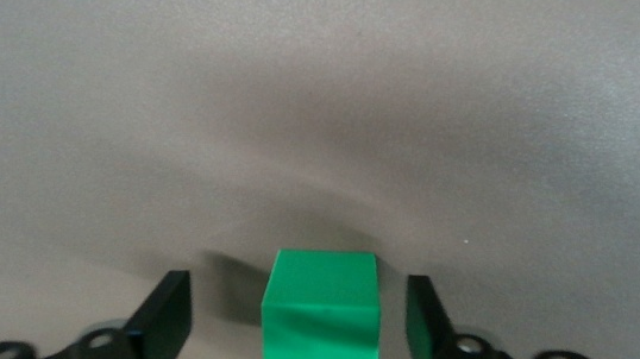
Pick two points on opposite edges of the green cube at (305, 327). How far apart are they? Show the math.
Real size ≈ 3.3 cm
Endpoints: (262, 326), (380, 330)
Apparent size = √((380 - 262)² + (330 - 326)²) = 118 px
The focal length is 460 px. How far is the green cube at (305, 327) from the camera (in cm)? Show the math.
Depth = focal length × real size / apparent size = 460 × 3.3 / 118 = 12.9 cm
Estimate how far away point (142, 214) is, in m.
0.15
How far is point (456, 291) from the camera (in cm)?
15.2
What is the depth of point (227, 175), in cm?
15.0
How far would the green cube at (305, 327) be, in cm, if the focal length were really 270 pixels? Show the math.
Depth = focal length × real size / apparent size = 270 × 3.3 / 118 = 7.6 cm
